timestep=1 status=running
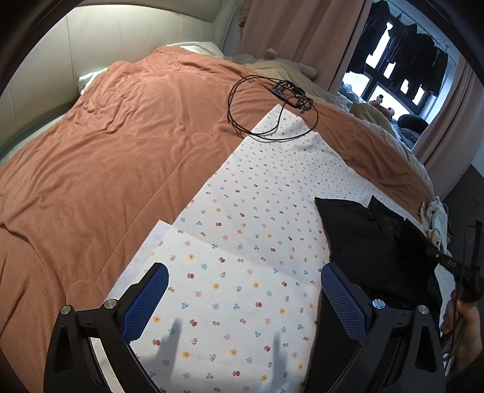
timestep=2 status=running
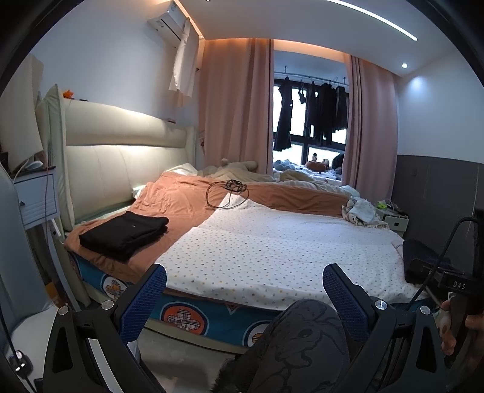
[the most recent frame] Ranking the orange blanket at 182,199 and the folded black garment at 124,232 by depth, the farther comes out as the orange blanket.
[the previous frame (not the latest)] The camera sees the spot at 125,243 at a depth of 190 mm.
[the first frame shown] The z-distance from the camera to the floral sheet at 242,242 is 244 mm.
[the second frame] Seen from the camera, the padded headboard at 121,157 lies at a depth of 950 mm.
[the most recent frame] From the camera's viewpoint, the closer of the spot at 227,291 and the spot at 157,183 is the spot at 227,291.
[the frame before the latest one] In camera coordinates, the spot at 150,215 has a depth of 227 mm.
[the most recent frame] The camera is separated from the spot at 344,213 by 1236 mm.
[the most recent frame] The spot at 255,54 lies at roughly 1610 mm from the camera.
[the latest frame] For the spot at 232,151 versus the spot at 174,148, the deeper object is the spot at 232,151.
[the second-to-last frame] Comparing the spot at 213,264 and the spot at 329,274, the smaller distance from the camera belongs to the spot at 329,274.
